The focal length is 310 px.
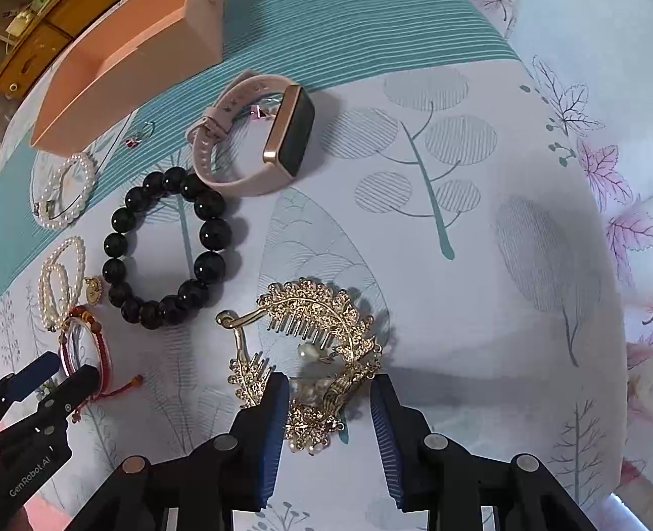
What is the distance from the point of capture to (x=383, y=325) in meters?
0.127

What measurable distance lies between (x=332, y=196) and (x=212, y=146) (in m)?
0.075

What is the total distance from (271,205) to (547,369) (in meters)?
0.150

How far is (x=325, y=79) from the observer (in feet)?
0.488

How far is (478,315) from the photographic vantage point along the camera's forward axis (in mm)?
119

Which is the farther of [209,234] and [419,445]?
[209,234]

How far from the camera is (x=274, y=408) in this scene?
0.089m

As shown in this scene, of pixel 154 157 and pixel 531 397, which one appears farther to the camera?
pixel 154 157

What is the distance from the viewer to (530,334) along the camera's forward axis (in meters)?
0.112

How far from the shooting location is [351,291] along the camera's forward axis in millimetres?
132

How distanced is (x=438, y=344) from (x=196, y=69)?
0.718 feet

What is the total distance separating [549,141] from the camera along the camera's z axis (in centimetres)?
11.9

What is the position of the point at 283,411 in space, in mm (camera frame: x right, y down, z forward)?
(-15, 50, 97)

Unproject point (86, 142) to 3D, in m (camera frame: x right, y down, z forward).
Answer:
(-0.197, -0.112, 0.187)

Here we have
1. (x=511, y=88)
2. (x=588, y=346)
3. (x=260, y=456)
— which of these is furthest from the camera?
(x=511, y=88)

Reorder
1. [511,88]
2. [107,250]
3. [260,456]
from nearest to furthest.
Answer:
1. [260,456]
2. [511,88]
3. [107,250]

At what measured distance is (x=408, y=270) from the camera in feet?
0.420

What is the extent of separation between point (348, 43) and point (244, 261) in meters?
0.140

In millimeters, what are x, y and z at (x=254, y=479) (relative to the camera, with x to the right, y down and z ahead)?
(-17, 49, 58)

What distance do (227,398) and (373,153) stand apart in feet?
0.452

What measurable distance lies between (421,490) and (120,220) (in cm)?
19.2

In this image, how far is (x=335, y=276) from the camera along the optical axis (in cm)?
13.4

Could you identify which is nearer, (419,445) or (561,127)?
(419,445)
